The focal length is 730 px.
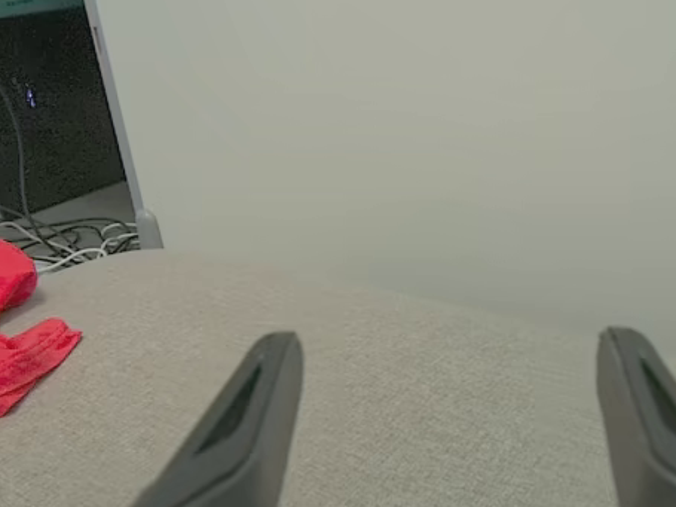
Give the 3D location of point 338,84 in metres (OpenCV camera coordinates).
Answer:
(0.001, -0.195, 0.865)

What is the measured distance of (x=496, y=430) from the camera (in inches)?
14.56

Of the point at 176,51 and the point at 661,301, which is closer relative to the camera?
the point at 661,301

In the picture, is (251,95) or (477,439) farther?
(251,95)

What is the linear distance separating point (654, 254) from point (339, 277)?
0.422 m

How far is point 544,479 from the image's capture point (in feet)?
1.080

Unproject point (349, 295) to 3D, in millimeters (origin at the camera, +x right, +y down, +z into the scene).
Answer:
(9, 32, 561)

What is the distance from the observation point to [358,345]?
475 mm

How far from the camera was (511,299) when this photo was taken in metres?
0.817

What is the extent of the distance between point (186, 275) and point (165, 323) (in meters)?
0.095

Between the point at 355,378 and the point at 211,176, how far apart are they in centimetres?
68.7

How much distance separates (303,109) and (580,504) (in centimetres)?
68.0

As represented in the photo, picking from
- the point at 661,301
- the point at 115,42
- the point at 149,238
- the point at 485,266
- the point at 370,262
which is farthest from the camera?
the point at 149,238

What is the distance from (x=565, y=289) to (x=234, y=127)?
488 millimetres

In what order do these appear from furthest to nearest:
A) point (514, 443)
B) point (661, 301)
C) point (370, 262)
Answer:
point (370, 262) → point (661, 301) → point (514, 443)

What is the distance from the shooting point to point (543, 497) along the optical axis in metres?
0.318

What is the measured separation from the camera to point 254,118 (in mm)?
969

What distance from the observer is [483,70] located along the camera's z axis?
0.740 metres

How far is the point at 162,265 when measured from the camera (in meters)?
0.657

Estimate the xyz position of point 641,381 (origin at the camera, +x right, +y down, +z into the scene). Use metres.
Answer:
(0.038, 0.016, 0.088)

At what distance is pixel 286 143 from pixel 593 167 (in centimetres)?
40.5

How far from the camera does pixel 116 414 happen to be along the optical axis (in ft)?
1.397

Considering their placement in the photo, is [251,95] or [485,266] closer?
[485,266]
